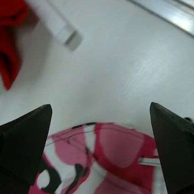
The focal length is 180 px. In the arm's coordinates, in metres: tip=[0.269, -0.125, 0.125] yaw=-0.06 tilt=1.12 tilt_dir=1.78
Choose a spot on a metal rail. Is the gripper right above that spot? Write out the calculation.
Metal rail: at (189, 19)
Where the gripper would land: (141, 110)
Offset right in the picture ~ 0.068 m
Offset up in the picture ~ 0.108 m
Picture right, in the arm's axes = (cos(yaw), sin(yaw)) = (cos(-0.06), sin(-0.06)) = (0.998, -0.060)
Picture up, in the arm's axes = (-sin(yaw), cos(yaw)) = (0.060, 0.998)
Move = offset right * picture right + offset up * picture up = 0.068 * (0.998, -0.060) + 0.108 * (0.060, 0.998) = (0.074, 0.104) m
Target = tip + move = (0.269, -0.125) + (0.074, 0.104) = (0.343, -0.021) m
Length of the move = sqrt(0.074**2 + 0.104**2) = 0.128 m
Lined up (within 0.02 m)? 0.128 >= 0.02, so no
